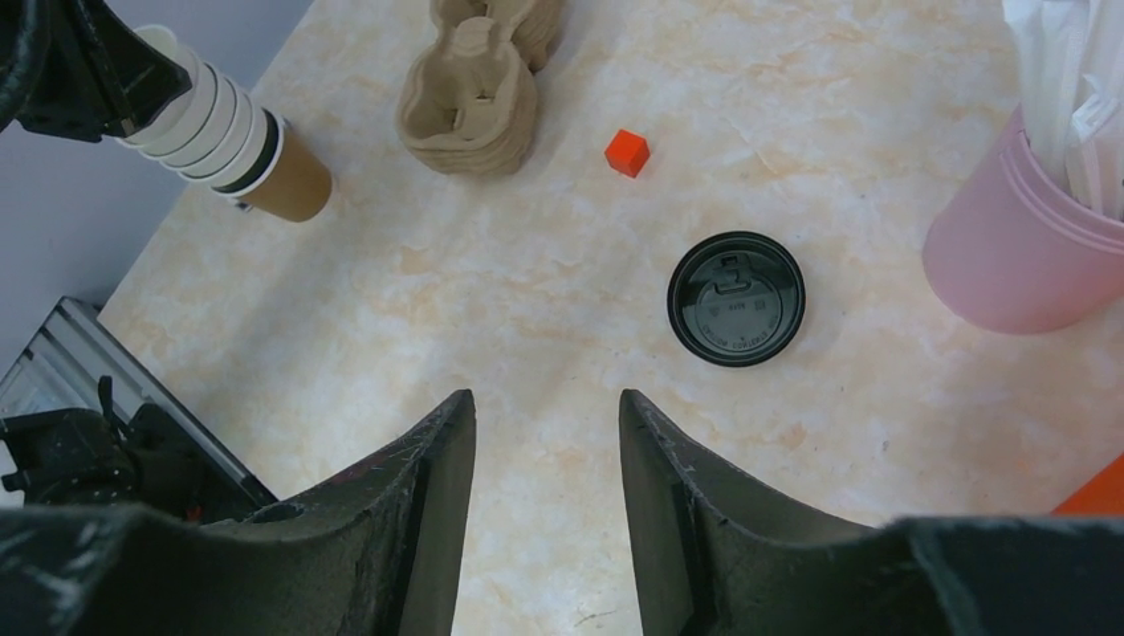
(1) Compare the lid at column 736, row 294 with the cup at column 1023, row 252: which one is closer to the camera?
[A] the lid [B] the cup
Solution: [B]
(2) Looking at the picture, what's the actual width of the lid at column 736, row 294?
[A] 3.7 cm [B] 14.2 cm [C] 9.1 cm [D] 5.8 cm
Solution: [C]
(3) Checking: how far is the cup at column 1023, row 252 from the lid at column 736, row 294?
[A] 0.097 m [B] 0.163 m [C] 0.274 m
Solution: [B]
